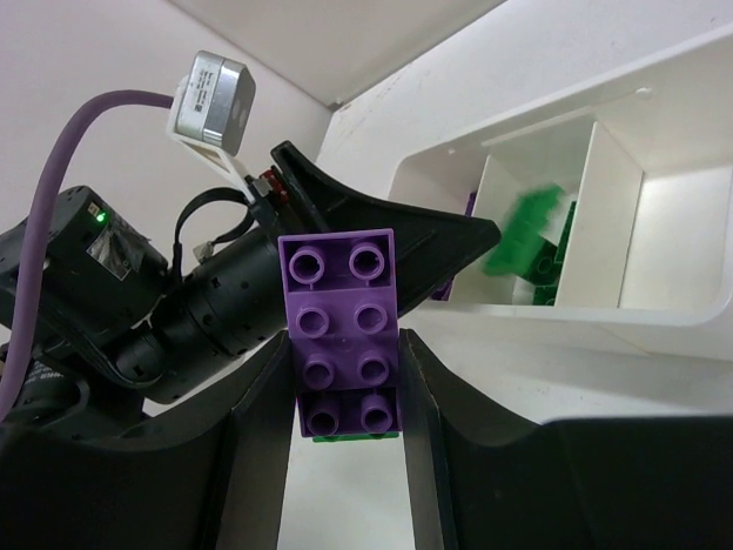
| more distant of the purple brick at pixel x=340, y=329 / pixel x=515, y=356 | pixel x=515, y=356 |
| pixel x=316, y=39 z distance from camera | 0.758 metres |
| camera-nearest of pixel x=331, y=19 and pixel x=297, y=342 | pixel x=297, y=342 |
